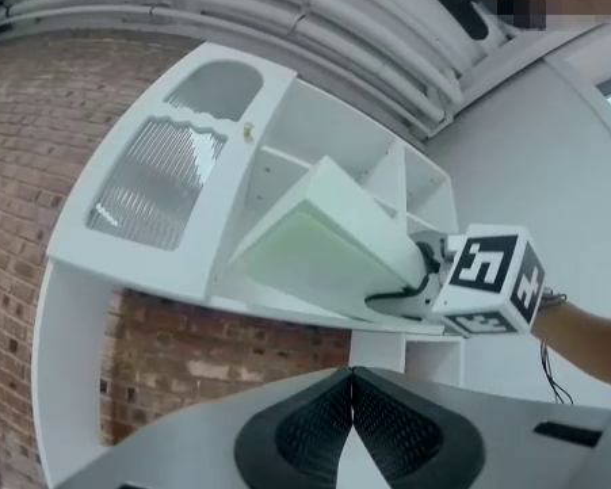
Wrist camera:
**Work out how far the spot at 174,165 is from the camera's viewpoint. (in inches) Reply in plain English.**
That's 13.8 inches.

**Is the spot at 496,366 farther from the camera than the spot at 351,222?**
yep

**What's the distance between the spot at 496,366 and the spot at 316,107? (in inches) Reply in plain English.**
It's about 45.6 inches.

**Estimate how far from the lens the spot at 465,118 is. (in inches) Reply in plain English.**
The camera is 41.0 inches from the spot at 465,118.

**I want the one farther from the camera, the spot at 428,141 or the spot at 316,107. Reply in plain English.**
The spot at 428,141 is further.

